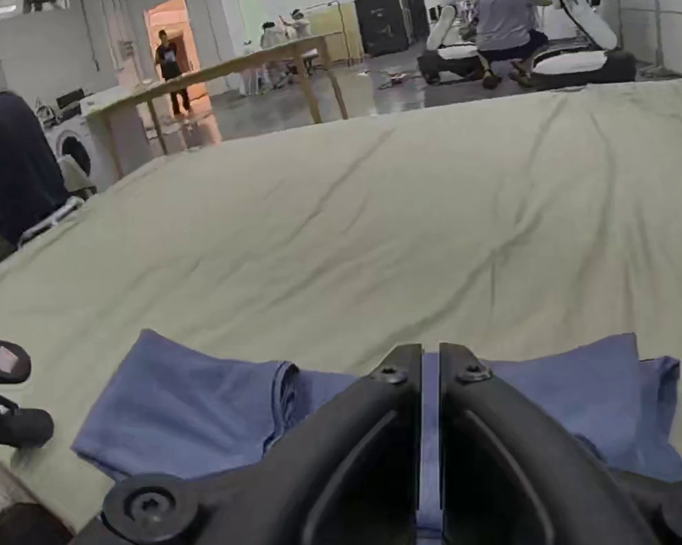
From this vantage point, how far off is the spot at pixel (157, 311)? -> 49.4 centimetres
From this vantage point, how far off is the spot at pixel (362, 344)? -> 35.2 centimetres
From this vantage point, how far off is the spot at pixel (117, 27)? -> 605.4 centimetres
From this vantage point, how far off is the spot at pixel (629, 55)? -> 167.9 centimetres
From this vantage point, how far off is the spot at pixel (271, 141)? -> 113.4 centimetres
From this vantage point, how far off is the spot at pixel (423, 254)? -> 44.0 centimetres
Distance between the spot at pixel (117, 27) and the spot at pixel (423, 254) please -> 861.0 centimetres
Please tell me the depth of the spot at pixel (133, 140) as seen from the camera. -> 270.9 centimetres
